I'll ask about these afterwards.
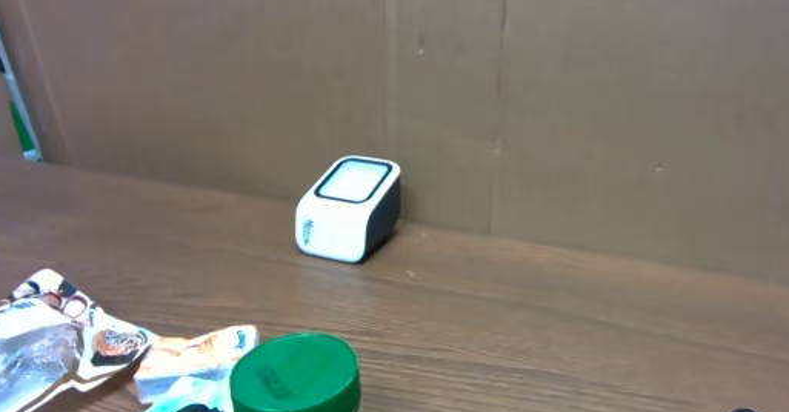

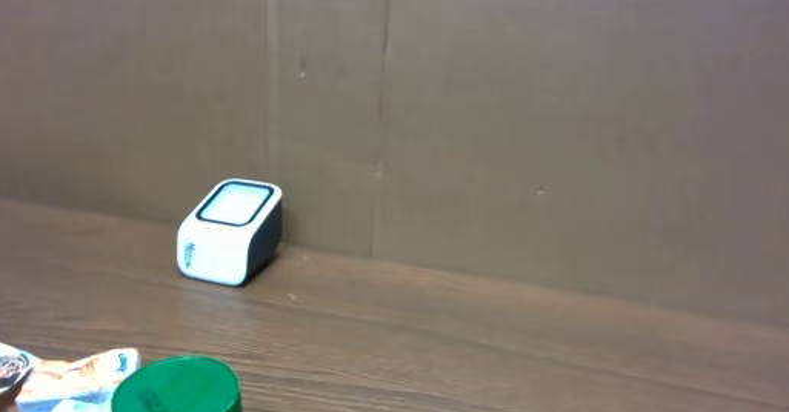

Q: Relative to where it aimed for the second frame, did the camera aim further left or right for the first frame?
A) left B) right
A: A)
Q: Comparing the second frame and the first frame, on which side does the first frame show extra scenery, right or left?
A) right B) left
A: B)
